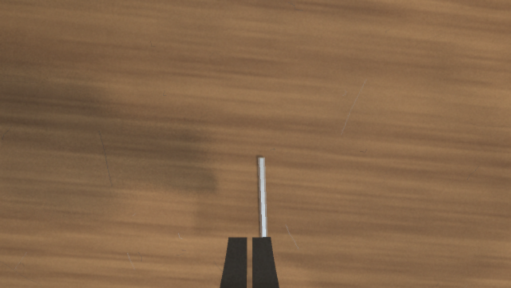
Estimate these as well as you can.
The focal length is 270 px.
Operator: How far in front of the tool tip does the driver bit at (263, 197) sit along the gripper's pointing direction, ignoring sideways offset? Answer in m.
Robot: About 0.038 m
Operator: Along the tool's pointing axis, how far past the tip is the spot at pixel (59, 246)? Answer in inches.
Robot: About 1.4 in
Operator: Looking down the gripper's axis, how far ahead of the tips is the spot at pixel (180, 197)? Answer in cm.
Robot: About 4.1 cm
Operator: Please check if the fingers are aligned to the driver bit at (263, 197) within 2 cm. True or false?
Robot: True
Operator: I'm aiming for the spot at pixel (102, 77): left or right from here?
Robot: Left
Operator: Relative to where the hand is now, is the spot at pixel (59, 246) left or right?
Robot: Left
